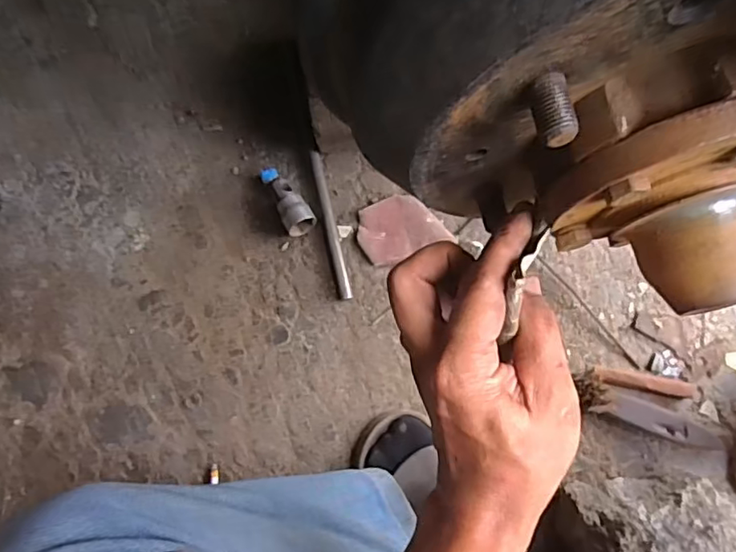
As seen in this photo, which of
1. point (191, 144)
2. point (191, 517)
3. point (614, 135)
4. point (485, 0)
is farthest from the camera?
point (191, 144)

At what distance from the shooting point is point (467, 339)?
25.9 centimetres

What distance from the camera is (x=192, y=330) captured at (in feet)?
2.257

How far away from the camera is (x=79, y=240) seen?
71.7 centimetres

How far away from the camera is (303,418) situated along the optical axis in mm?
663

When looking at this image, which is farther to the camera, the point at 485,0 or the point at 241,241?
the point at 241,241

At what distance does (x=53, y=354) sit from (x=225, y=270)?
0.230 metres

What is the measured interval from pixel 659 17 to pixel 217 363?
0.588m

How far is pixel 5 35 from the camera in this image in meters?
0.745

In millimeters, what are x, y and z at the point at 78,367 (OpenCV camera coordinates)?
(-345, 110, 692)

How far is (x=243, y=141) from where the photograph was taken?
0.723 metres

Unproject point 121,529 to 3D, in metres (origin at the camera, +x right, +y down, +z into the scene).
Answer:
(-0.141, 0.145, 0.324)

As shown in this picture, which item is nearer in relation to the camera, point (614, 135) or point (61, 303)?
point (614, 135)

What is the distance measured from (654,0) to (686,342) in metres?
0.537

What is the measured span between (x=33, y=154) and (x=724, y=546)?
865mm

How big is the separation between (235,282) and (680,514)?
523 mm

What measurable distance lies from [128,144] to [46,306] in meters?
0.221

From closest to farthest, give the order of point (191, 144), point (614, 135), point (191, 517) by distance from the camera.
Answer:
point (614, 135), point (191, 517), point (191, 144)

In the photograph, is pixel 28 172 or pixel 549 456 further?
pixel 28 172

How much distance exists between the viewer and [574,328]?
2.131ft

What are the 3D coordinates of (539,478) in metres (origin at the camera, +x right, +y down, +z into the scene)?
(0.080, 0.095, 0.265)

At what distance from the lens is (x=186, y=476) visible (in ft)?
2.171

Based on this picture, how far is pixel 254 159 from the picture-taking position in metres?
0.718
